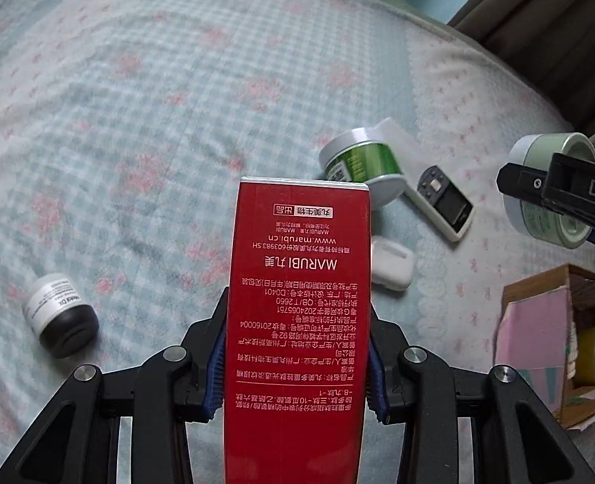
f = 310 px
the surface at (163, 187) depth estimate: 0.271 meters
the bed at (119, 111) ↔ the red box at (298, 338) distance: 0.323 meters
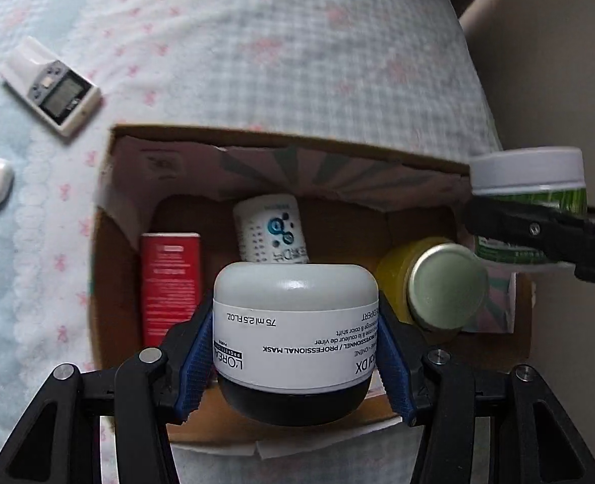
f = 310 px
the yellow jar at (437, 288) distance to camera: 0.207 meters
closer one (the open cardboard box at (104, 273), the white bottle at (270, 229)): The open cardboard box
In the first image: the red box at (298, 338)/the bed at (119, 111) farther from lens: The bed
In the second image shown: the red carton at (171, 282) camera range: 0.198 meters
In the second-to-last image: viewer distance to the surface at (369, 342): 0.088 meters
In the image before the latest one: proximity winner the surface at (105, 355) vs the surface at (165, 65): The surface at (105, 355)
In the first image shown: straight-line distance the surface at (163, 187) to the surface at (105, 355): 0.162 meters
